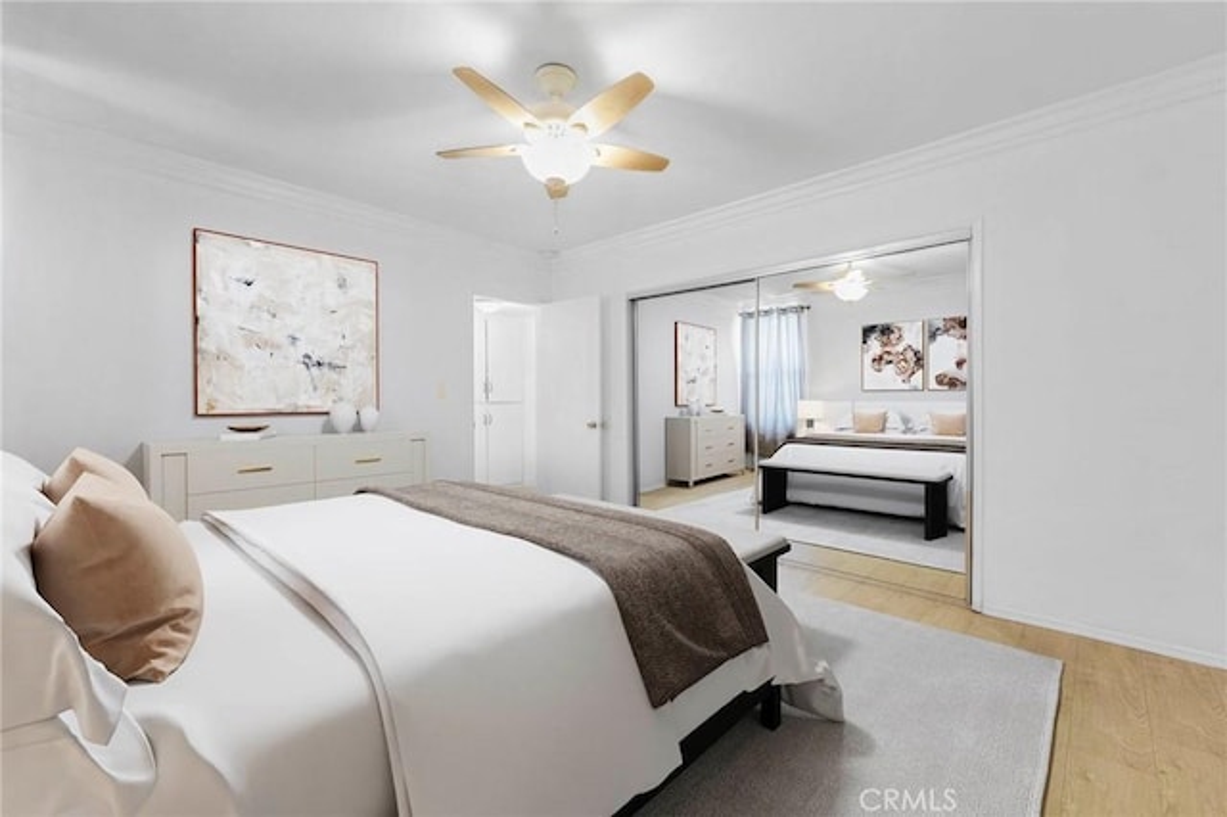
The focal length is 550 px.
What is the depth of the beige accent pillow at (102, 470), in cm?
168.4
